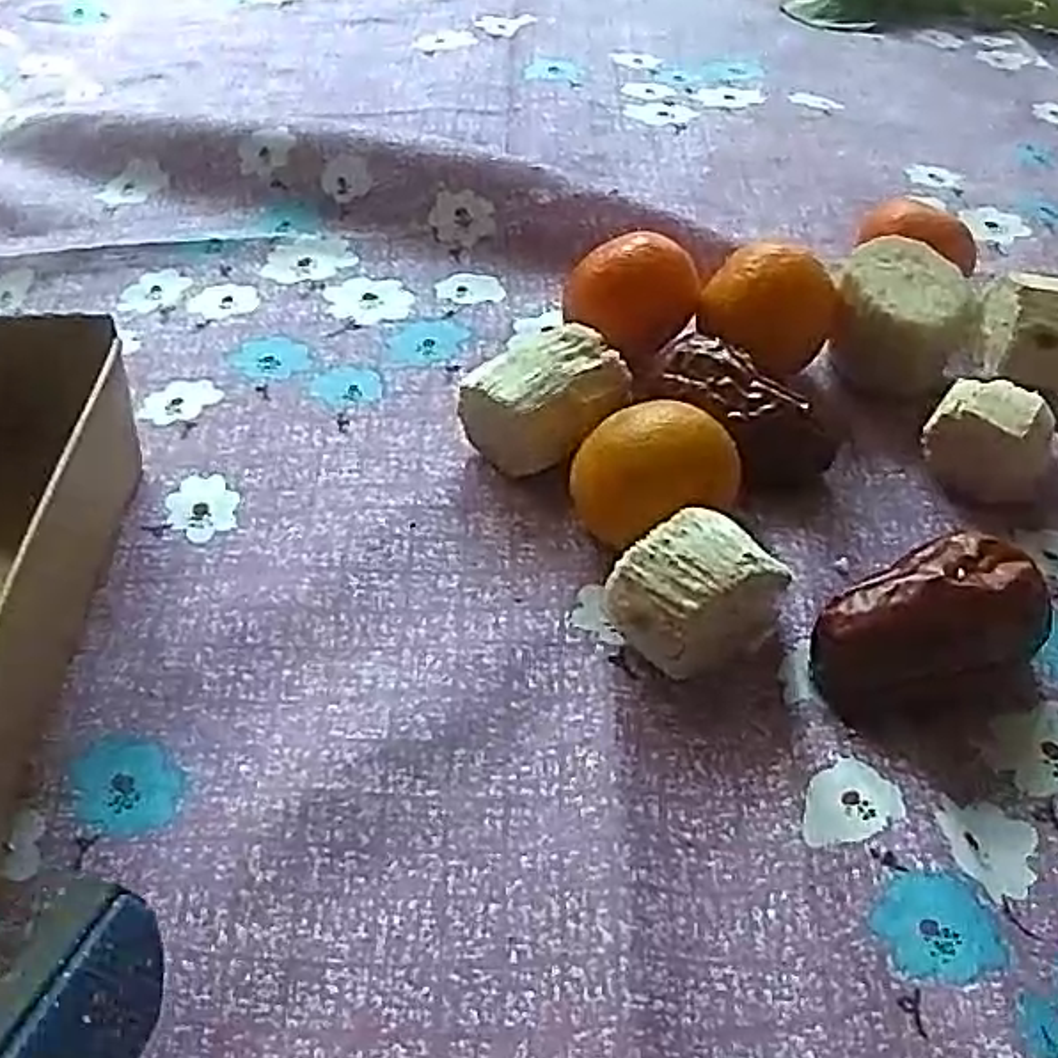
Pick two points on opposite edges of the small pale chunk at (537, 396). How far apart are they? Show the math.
Actual size: about 3.8 cm
Edges: (479, 453), (600, 336)
Size in the image = sqrt((600 - 479)^2 + (453 - 336)^2) = 168 px
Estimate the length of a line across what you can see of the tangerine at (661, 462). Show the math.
Actual size: about 3.4 cm
Edges: (572, 496), (730, 437)
Size in the image = sqrt((730 - 572)^2 + (496 - 437)^2) = 169 px
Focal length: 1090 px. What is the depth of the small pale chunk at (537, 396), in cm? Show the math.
Distance from the camera = focal length * actual size / size in the image = 1090 * 3.8 / 168 = 24.7 cm
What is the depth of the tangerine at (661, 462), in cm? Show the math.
Distance from the camera = focal length * actual size / size in the image = 1090 * 3.4 / 169 = 21.9 cm
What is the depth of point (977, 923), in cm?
16.8
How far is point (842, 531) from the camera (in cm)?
23.6
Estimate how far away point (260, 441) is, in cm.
24.9
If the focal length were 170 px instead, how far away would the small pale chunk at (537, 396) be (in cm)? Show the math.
Distance from the camera = focal length * actual size / size in the image = 170 * 3.8 / 168 = 3.8 cm
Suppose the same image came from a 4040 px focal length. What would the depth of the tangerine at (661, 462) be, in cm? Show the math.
Distance from the camera = focal length * actual size / size in the image = 4040 * 3.4 / 169 = 81.3 cm
